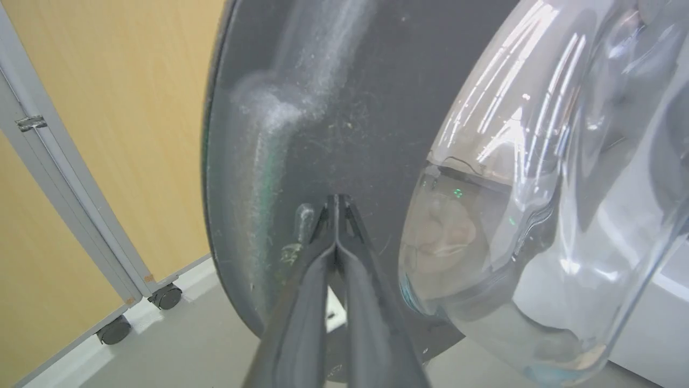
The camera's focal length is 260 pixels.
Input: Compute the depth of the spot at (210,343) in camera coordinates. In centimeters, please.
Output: 61.1 centimeters
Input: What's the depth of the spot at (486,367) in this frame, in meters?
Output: 0.519 meters
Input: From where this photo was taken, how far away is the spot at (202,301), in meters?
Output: 0.717 meters
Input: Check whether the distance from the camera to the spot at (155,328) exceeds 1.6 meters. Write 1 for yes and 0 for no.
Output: 0
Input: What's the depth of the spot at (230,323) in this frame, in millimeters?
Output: 653 millimeters
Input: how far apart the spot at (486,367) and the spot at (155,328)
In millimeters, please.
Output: 782 millimeters
